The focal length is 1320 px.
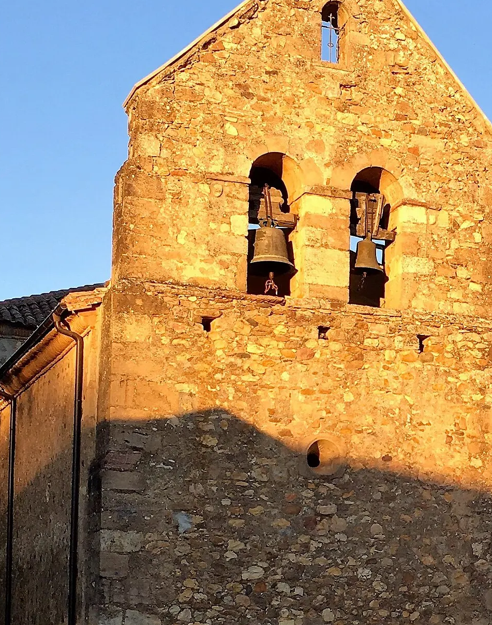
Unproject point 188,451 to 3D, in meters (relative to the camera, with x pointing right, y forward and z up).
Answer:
(-0.68, 15.76, -1.65)

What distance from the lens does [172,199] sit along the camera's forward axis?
1638cm

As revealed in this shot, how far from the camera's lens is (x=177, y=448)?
51.6 ft

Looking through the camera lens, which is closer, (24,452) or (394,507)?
(394,507)

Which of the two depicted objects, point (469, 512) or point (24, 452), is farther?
point (24, 452)

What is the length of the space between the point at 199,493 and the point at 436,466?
3.29 meters

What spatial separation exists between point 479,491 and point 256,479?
3171 mm

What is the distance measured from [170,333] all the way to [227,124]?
2882mm

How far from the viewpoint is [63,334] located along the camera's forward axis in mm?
17418

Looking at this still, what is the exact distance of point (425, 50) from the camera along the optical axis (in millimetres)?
18286

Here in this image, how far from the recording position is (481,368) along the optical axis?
690 inches

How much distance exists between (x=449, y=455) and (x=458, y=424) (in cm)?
43

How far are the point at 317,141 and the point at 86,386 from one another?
4.37 m

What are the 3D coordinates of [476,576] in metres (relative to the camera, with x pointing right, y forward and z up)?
(2.97, 16.88, -3.40)

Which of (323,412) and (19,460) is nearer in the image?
(323,412)

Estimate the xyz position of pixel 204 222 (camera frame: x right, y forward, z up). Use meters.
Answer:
(-0.51, 16.52, 1.13)

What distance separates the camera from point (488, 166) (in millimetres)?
18270

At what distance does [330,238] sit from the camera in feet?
56.1

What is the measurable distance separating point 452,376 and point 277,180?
351cm

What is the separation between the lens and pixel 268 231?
668 inches

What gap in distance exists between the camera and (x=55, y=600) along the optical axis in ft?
56.2
